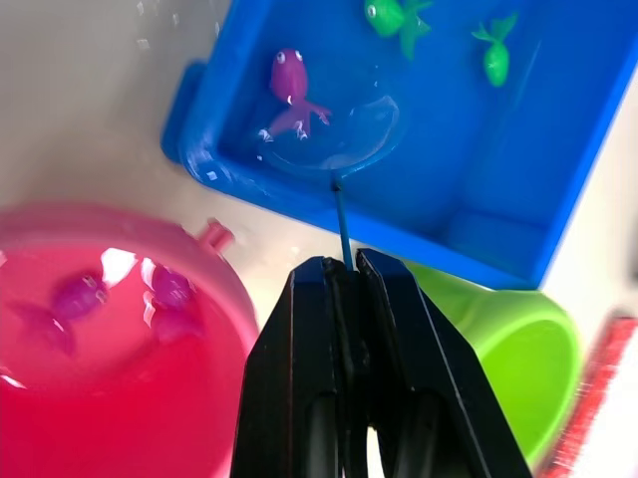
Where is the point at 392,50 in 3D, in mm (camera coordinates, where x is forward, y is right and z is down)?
(203, 38, -97)

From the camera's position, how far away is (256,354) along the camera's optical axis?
0.063 metres

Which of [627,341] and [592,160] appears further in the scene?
[627,341]

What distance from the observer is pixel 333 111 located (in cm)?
19.3

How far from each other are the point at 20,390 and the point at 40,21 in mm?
146

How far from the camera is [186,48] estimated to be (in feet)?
0.540

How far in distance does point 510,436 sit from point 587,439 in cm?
43.9

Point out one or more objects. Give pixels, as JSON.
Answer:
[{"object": "net", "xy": [334, 134]}, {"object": "pink bucket", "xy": [121, 419]}]

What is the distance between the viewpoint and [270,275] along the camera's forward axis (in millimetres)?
199

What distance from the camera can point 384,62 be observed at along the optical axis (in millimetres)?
202

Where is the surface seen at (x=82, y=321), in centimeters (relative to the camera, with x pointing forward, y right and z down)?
(16.3, -10.0, 3.6)

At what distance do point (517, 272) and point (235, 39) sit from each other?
175 mm

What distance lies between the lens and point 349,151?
20.1cm

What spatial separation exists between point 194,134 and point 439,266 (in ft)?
0.401

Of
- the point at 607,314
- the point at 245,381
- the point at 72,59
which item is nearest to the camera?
the point at 245,381

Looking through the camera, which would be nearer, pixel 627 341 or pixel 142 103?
pixel 142 103

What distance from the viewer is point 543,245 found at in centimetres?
19.8

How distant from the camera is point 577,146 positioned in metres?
0.199
